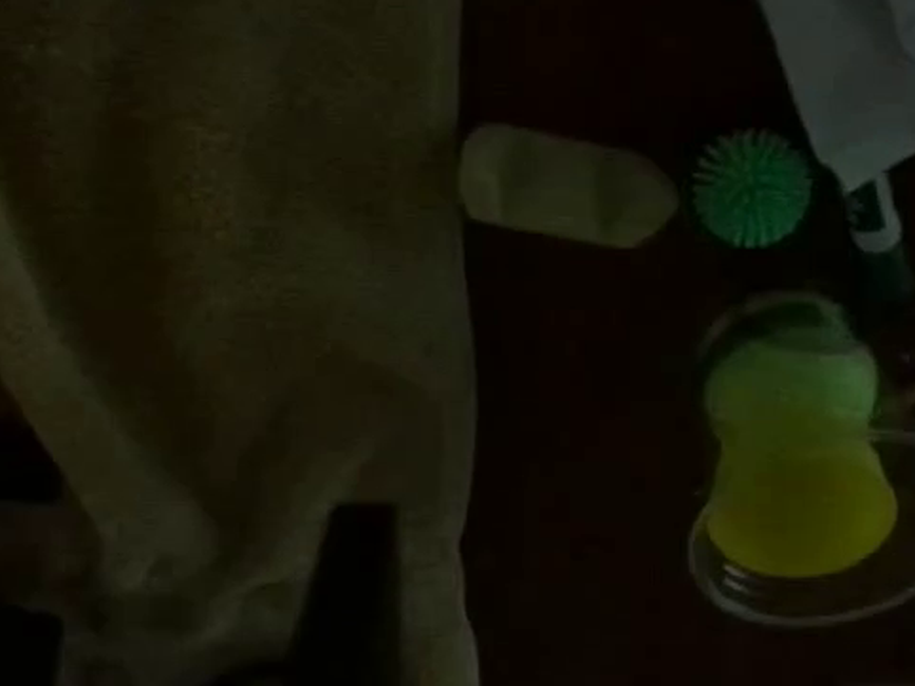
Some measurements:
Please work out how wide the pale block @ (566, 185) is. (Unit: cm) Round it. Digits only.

3

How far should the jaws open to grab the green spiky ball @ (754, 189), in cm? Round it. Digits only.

4

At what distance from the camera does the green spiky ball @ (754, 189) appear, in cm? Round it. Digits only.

45

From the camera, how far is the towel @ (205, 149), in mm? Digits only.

433

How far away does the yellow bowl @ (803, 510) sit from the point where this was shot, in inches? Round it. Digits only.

18

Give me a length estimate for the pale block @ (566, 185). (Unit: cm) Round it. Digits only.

7

